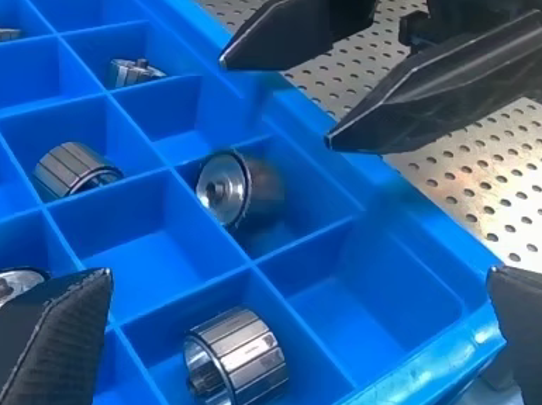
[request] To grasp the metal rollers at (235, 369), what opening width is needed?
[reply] I'd put it at 34 mm.
